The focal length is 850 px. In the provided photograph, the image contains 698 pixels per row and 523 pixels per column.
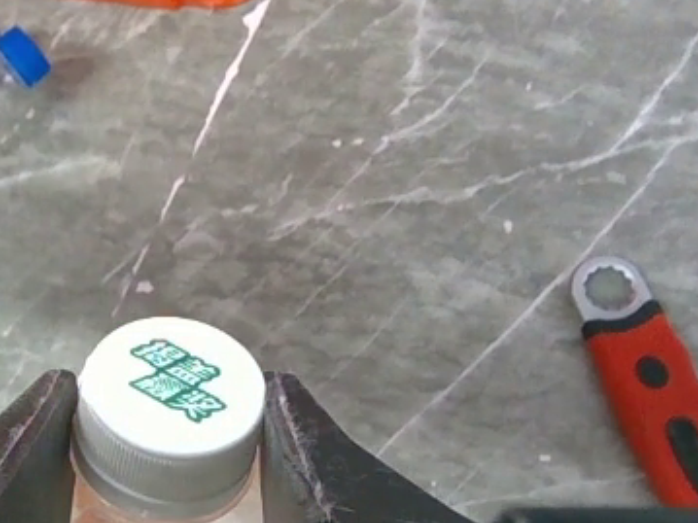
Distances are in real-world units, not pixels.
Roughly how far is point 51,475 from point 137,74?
14.91 inches

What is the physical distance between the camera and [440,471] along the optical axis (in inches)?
14.90

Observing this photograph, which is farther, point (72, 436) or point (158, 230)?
point (158, 230)

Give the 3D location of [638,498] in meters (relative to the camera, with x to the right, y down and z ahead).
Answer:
(0.118, 0.099, 0.372)

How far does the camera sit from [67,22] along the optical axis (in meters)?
0.474

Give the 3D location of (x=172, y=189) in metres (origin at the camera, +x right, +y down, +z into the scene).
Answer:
(-0.093, -0.038, 0.433)

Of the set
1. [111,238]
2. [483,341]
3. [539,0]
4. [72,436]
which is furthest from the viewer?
[539,0]

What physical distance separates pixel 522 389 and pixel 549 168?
0.109 metres

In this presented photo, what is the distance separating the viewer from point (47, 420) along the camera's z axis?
0.365ft

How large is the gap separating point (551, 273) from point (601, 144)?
6.9 centimetres

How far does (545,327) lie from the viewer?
0.398 metres

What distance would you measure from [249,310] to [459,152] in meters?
0.129

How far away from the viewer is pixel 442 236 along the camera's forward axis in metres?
0.416

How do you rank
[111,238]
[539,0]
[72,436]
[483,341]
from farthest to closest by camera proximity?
[539,0] → [111,238] → [483,341] → [72,436]

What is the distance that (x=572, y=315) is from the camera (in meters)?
0.400

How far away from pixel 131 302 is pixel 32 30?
184 millimetres

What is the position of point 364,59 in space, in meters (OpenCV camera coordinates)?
(0.006, -0.106, 0.452)

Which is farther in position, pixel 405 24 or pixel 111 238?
pixel 405 24

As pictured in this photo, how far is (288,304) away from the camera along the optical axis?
40.8 cm

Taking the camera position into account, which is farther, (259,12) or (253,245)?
(259,12)

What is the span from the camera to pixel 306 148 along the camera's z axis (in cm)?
43.6

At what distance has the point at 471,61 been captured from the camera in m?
0.447

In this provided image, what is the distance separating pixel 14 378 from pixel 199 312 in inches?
3.94
